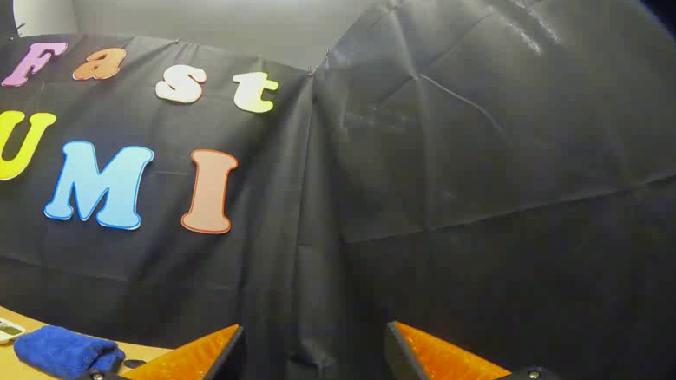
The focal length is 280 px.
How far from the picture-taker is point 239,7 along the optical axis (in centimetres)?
73.1

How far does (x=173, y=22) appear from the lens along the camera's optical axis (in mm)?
681

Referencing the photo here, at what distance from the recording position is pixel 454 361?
0.275 ft

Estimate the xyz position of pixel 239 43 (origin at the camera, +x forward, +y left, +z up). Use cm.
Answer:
(77.8, 32.0, 57.8)

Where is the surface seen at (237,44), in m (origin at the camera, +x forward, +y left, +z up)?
(0.779, 0.327, 0.575)

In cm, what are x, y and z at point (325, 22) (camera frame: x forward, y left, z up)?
(71.9, 2.6, 60.1)

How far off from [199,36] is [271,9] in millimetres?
281

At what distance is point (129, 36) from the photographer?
55.0 centimetres

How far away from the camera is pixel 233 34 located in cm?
76.7

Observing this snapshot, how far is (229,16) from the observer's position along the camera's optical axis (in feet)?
2.440

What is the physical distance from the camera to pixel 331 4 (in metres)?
0.696

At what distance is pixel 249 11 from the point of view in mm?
735

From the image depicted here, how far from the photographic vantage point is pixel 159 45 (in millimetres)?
645

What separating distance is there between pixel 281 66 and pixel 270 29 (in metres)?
0.169
